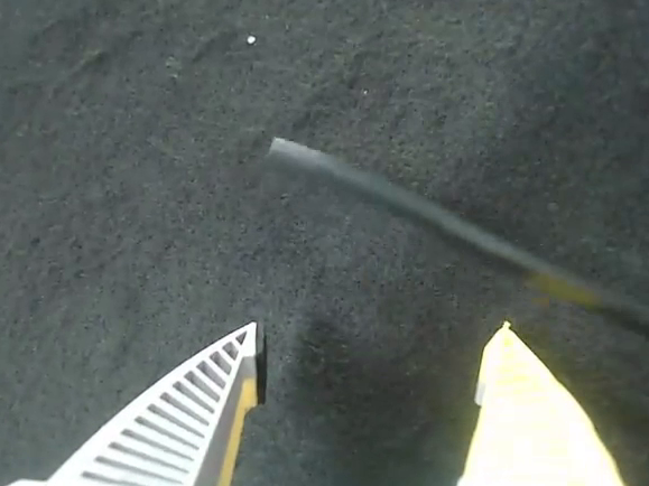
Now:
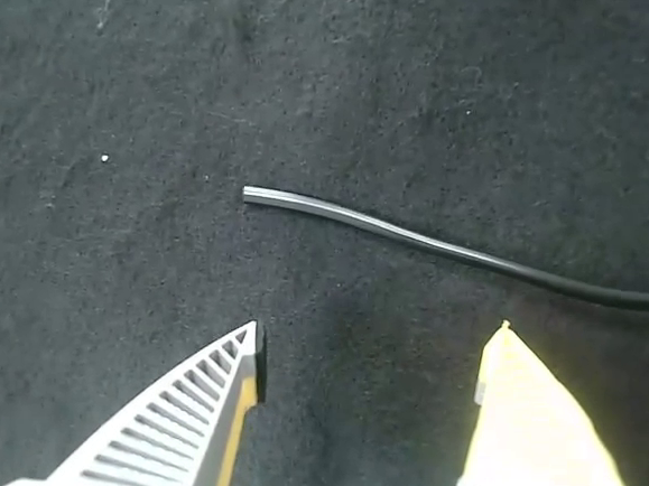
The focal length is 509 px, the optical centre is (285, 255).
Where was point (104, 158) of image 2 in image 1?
[250, 39]
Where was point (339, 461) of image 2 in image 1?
[434, 441]
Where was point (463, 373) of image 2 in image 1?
[606, 388]
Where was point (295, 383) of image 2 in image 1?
[407, 346]
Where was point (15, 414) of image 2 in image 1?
[82, 293]
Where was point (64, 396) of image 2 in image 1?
[141, 289]
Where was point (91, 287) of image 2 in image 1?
[200, 180]
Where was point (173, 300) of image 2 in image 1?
[290, 220]
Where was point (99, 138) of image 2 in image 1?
[250, 14]
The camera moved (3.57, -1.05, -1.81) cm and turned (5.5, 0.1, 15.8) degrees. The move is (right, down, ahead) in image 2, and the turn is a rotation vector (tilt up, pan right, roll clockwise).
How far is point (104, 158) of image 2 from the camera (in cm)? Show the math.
Match in image 1: (250, 39)
Lens distortion: small
With the camera's turn undone = (250, 39) rotated by (-5.5, -0.1, -15.8) degrees = (201, 111)
Shift in x = 201 - 104 = 97 px
Pixels from centre = 201 - 285 = -84 px
Depth = (focal length * move right - pixels from centre * move ahead) / shift = (509 * 3.57 - (-84) * (-1.81)) / 97 = (1817.13 - 152.04) / 97 = 1665.09 / 97 = 17.2 cm
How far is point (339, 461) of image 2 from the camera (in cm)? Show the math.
Match in image 1: (434, 441)
Lens distortion: small
With the camera's turn undone = (434, 441) rotated by (-5.5, -0.1, -15.8) degrees = (492, 448)
Shift in x = 492 - 339 = 153 px
Pixels from centre = 492 - 285 = 207 px
Depth = (focal length * move right - pixels from centre * move ahead) / shift = (509 * 3.57 - 207 * (-1.81)) / 153 = (1817.13 - (-374.67)) / 153 = 2191.8 / 153 = 14.3 cm
